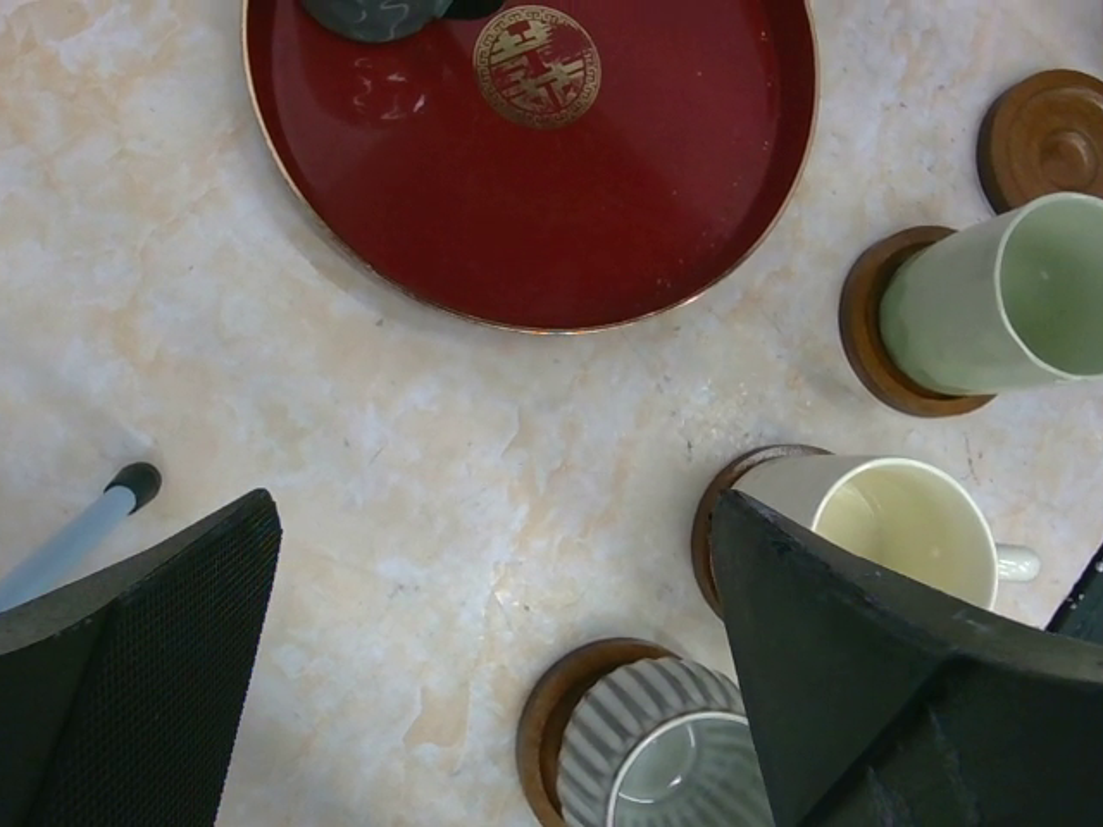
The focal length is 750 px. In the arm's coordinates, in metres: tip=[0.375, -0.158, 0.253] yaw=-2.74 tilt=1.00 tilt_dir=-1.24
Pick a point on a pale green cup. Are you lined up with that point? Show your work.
Pale green cup: pixel (1026, 305)
Going straight down, the gripper lands at: (443, 511)
Error right in the picture ~ 0.302 m
Error up in the picture ~ 0.107 m
Picture right, in the arm's axes = (cos(yaw), sin(yaw)) = (cos(-2.74), sin(-2.74)) = (-0.920, -0.391)
Picture up, in the arm's axes = (-sin(yaw), cos(yaw)) = (0.391, -0.920)
Move = error right * picture right + error up * picture up = 0.302 * (-0.920, -0.391) + 0.107 * (0.391, -0.920) = (-0.236, -0.217) m
New position = tip + move = (0.375, -0.158) + (-0.236, -0.217) = (0.139, -0.375) m
Length of the move = sqrt((-0.236)**2 + (-0.217)**2) = 0.321 m
Lined up (within 0.02 m)? 0.321 >= 0.02, so no
